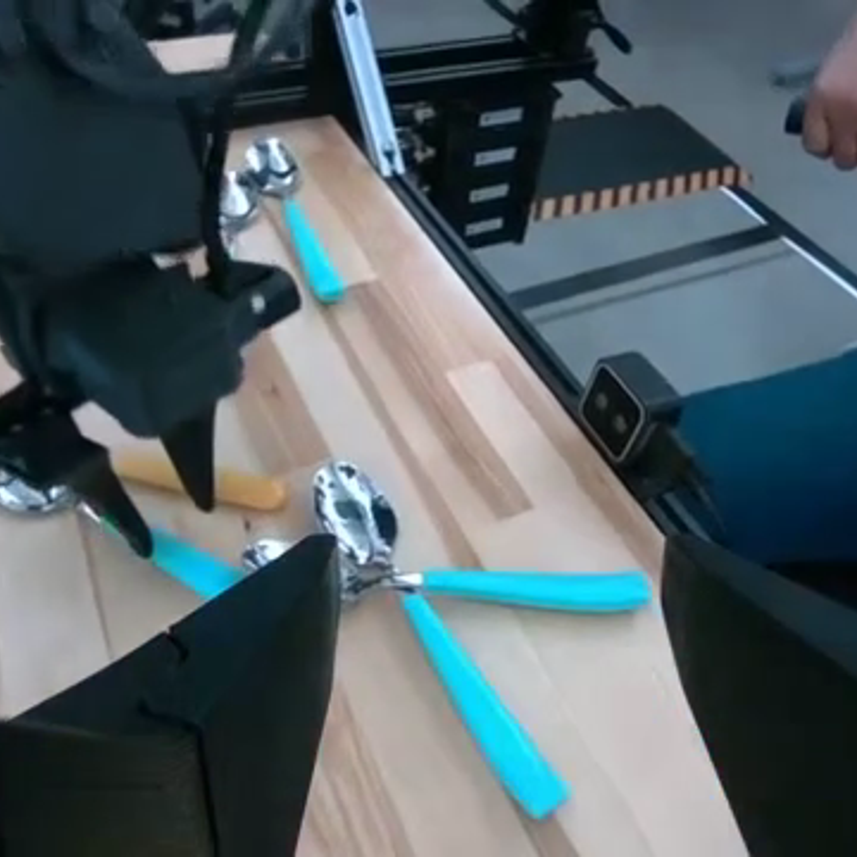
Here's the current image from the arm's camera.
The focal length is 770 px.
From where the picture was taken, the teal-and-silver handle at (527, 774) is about 31.2 cm away.
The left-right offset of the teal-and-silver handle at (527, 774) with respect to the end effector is 2.8 cm right.
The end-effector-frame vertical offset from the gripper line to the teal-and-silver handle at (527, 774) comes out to 18.0 cm down.
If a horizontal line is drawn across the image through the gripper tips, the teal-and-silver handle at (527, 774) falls below it.
